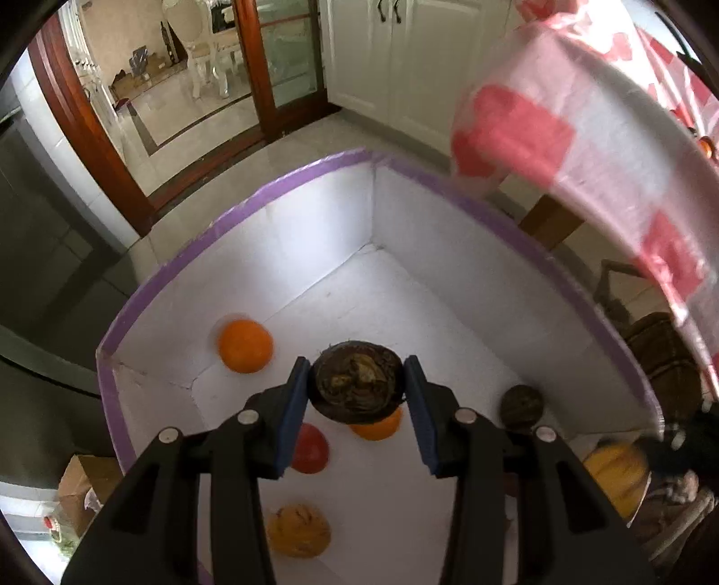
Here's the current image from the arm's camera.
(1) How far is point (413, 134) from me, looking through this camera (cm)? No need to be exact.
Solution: Around 93 centimeters.
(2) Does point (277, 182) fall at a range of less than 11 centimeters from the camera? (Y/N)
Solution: N.
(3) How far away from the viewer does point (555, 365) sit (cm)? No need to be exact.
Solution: Around 16 centimeters.
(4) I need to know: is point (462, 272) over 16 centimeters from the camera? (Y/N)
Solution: Y.
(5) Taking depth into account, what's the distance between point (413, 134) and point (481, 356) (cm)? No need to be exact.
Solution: Around 98 centimeters.
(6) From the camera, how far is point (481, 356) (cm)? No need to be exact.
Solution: Around 22 centimeters.
